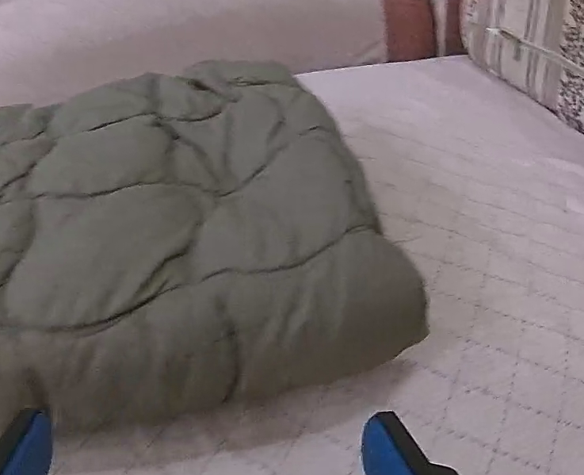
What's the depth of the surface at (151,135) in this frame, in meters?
Somewhere near 0.318 meters.

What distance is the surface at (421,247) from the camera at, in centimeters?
Roughly 36.6 centimeters.

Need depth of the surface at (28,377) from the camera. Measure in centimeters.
The depth is 19.9 centimeters.

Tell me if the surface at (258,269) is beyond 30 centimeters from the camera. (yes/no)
no

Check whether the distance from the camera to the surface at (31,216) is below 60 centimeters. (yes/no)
yes

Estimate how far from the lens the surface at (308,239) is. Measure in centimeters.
Close to 25.2 centimeters.

